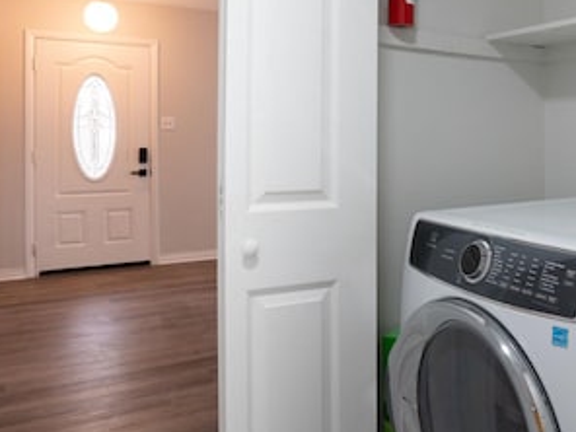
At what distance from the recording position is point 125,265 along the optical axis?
18.8 ft

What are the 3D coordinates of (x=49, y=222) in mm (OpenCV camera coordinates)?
(-1953, 8, 5436)

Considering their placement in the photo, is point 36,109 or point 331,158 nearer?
point 331,158

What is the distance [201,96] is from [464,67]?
13.5 ft

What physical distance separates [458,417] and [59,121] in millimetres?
4849

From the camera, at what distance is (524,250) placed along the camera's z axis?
42.5 inches

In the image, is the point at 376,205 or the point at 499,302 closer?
the point at 499,302

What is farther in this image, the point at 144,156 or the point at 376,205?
the point at 144,156

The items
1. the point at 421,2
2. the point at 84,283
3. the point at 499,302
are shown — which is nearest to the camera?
the point at 499,302

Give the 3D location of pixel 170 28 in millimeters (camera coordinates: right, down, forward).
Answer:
(-1068, -1799, 5467)

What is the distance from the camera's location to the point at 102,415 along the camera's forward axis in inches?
109

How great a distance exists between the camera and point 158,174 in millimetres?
5632

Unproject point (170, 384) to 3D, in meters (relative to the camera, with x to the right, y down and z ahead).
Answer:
(-0.52, 0.79, 3.02)

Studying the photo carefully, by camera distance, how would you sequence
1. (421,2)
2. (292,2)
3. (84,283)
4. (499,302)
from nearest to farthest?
(499,302) < (292,2) < (421,2) < (84,283)

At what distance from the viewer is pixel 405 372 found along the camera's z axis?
142 cm

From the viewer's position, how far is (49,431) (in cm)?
268

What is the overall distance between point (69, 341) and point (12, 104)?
2453 millimetres

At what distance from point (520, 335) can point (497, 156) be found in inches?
41.7

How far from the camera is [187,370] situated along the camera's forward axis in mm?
3157

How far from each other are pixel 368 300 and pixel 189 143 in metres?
4.33

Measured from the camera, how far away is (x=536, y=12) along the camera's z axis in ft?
6.45

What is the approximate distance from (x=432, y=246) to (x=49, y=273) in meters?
4.76

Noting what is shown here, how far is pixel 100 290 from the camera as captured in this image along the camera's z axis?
4.89 meters
